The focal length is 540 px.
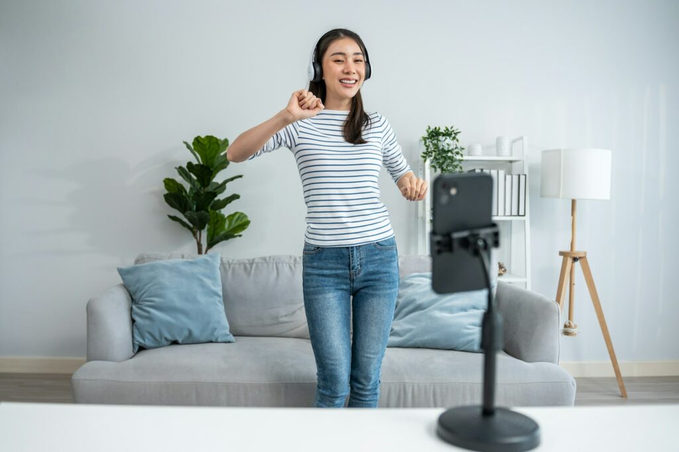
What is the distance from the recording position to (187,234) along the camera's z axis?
3551 millimetres

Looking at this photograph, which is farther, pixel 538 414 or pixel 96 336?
pixel 96 336

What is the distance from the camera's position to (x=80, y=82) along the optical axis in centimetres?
352

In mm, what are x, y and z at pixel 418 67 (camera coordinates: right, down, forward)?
(530, -1058, 3598)

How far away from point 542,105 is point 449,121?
640 millimetres

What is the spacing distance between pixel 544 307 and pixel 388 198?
1536 millimetres

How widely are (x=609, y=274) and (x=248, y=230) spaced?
96.9 inches

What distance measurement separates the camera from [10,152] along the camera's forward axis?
3541 mm

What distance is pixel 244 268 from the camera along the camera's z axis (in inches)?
109

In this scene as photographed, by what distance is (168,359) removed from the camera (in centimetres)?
224

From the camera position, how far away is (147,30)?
11.5 ft

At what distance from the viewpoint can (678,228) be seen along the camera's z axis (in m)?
3.66

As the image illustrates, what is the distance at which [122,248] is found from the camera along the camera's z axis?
3.56 metres

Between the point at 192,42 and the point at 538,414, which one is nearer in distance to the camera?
the point at 538,414

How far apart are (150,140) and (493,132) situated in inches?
90.0

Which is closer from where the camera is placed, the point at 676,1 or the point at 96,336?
the point at 96,336

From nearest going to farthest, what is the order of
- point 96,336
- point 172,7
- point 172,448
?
point 172,448
point 96,336
point 172,7

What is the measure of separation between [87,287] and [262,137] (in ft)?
8.61

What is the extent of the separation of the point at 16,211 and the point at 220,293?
6.07 ft

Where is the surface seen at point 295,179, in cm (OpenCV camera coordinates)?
(-29, -31, 358)

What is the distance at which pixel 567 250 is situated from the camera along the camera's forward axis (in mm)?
3645

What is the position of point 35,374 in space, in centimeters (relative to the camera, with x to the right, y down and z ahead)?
(-197, 96, 349)

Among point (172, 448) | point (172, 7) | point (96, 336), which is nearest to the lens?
point (172, 448)
